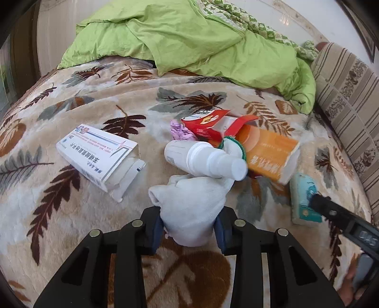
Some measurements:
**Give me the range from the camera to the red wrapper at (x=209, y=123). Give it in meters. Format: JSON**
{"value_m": 0.169}

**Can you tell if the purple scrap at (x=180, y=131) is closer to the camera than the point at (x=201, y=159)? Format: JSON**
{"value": false}

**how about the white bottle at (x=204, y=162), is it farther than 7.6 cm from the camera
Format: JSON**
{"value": true}

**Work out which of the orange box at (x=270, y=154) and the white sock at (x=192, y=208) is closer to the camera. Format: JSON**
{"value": "white sock"}

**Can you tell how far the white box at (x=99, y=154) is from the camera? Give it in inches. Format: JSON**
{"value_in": 4.7}

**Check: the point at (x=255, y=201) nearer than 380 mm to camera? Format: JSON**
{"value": true}

